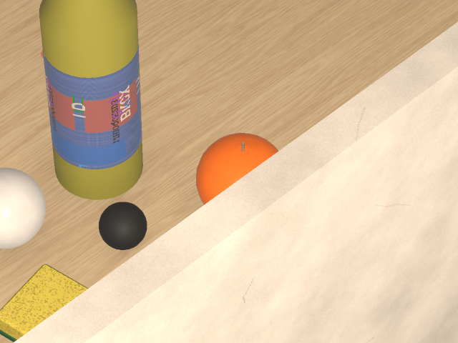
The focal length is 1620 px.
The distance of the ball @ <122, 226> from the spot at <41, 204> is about 0.07 meters.
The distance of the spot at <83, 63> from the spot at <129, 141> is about 0.11 meters.
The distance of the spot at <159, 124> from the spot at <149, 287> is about 0.75 meters.
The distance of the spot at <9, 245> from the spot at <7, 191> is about 0.05 meters.
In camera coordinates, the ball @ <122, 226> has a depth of 1.31 meters.
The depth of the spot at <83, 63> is 1.25 meters.
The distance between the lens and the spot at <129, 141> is 1.34 meters.
